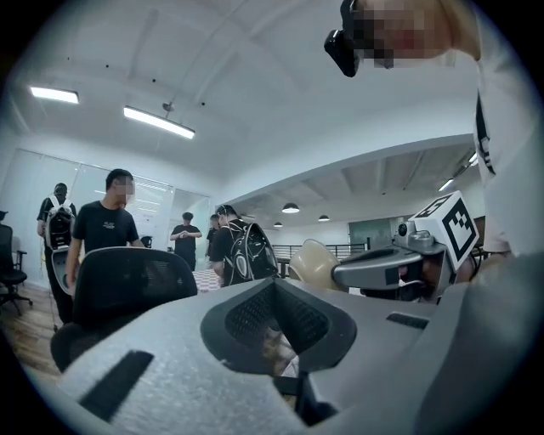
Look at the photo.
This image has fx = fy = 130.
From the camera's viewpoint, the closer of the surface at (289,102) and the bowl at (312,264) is the bowl at (312,264).
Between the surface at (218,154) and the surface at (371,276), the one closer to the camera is the surface at (371,276).
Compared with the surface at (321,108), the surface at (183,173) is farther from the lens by 1.13m.
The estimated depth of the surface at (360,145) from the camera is 1.25m.
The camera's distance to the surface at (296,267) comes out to 0.18m.
